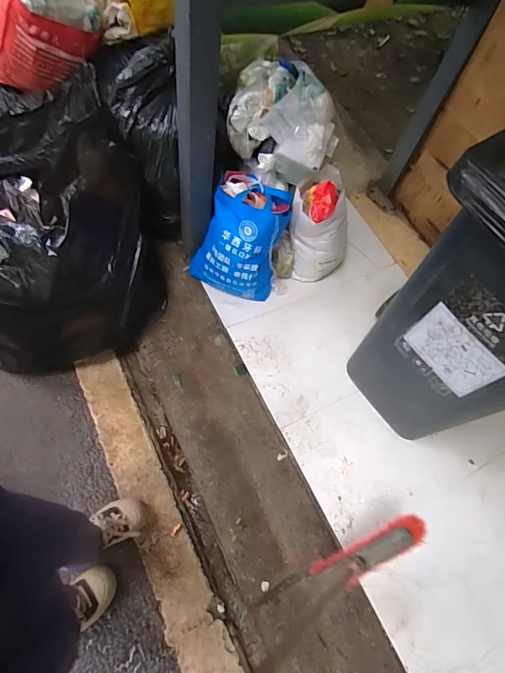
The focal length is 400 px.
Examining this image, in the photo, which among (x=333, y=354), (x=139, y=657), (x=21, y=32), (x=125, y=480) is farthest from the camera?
(x=21, y=32)

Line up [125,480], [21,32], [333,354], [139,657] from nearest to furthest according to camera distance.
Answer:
[139,657]
[125,480]
[333,354]
[21,32]

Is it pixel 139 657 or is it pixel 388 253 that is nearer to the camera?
pixel 139 657

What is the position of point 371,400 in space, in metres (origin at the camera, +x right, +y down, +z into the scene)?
(0.413, 0.223, 1.376)

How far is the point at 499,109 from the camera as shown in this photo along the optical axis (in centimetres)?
144.4

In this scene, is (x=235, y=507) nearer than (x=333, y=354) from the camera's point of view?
Yes

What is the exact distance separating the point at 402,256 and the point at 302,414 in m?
0.94

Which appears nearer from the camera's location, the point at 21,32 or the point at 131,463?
the point at 131,463

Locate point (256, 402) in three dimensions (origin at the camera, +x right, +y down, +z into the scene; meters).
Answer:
(0.014, 0.224, 1.349)

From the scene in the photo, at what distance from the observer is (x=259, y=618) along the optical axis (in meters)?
1.17

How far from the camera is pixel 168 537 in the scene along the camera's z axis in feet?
4.12

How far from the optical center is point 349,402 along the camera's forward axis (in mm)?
1402

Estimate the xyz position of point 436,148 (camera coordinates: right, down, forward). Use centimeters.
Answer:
(81.7, -83.5, 177.0)

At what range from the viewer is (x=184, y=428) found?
1385mm

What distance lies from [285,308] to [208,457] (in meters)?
0.64

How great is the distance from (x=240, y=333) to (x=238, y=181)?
544mm

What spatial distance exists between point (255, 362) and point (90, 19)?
186.3 cm

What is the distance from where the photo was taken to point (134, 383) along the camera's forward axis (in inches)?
59.85

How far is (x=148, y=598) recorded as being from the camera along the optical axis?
1.17 meters

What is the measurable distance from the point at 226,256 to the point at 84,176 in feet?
1.65

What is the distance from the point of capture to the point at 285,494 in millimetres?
1232

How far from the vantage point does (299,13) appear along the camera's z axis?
1082 mm

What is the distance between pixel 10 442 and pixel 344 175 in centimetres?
190.4
